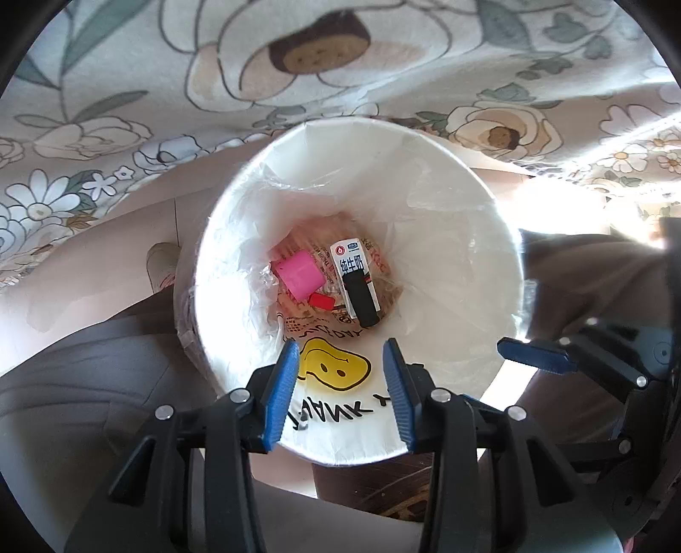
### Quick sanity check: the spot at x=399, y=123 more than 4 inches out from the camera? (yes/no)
yes

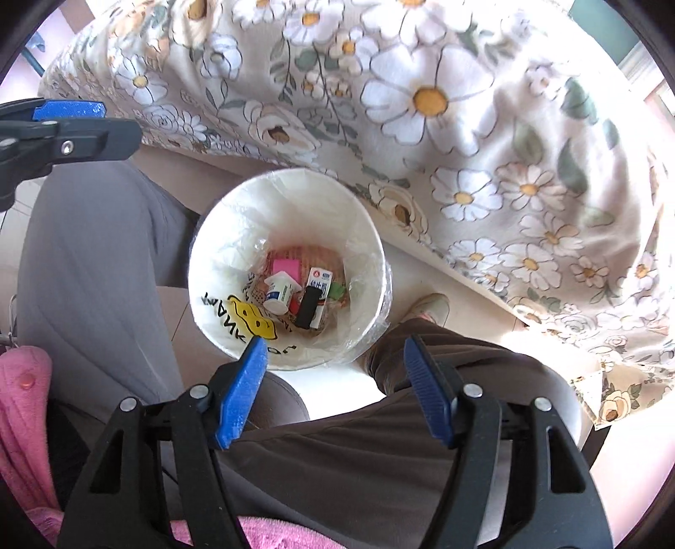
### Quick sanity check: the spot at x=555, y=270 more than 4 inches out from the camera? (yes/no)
yes

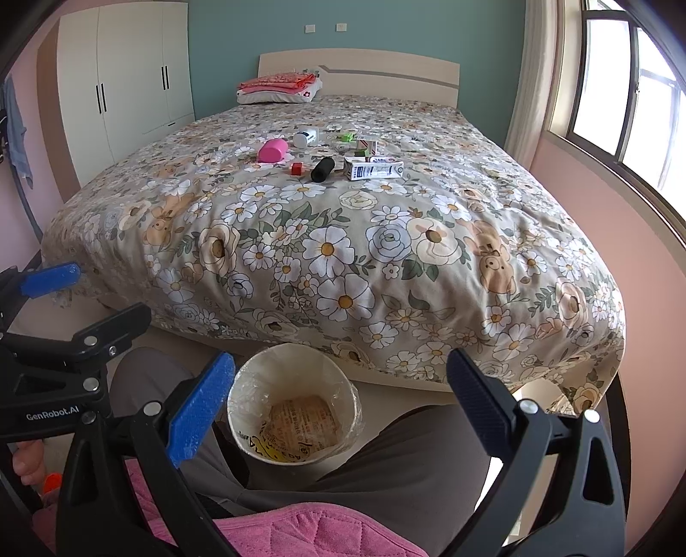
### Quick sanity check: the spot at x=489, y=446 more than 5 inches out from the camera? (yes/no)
no

